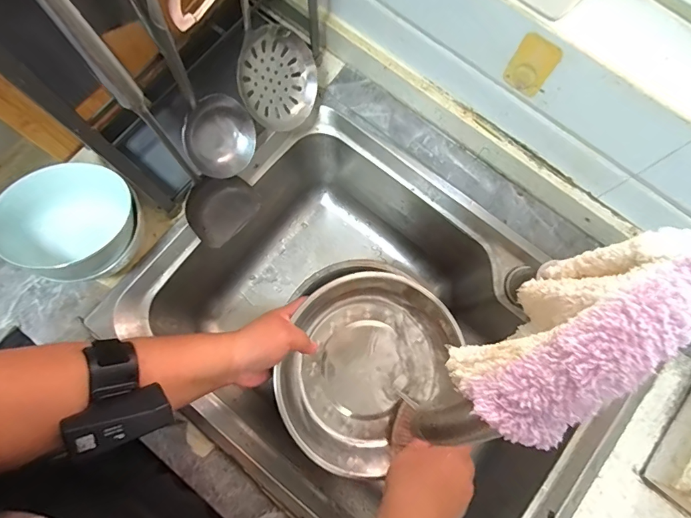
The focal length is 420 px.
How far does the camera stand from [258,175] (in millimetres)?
571

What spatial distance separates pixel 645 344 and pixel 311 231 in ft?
1.954

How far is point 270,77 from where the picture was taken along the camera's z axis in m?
0.508

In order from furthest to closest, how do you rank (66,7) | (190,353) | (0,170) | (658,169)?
(0,170)
(658,169)
(190,353)
(66,7)

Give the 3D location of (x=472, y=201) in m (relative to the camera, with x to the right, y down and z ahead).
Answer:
(0.169, -0.077, 0.564)

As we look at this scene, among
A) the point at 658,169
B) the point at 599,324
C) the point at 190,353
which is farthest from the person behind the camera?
the point at 658,169

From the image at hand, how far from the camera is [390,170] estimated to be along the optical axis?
0.578m

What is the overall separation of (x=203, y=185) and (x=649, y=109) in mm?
458

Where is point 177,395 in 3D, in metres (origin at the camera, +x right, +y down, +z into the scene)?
(-0.146, 0.119, 0.370)

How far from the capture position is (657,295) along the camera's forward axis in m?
0.187

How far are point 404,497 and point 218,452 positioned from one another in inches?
8.86

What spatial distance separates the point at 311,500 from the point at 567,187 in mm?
475

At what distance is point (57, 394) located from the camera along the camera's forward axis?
1.011ft

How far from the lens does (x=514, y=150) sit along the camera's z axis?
1.724ft

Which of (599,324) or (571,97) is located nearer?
(599,324)

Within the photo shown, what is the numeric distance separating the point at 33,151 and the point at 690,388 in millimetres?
841

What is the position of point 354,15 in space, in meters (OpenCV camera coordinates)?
(0.011, -0.311, 0.540)

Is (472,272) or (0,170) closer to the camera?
(0,170)

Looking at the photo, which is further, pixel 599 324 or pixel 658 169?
pixel 658 169

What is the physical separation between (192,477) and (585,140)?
0.569m

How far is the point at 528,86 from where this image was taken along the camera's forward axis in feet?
1.459

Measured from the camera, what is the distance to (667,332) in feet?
0.603

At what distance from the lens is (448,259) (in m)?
0.643
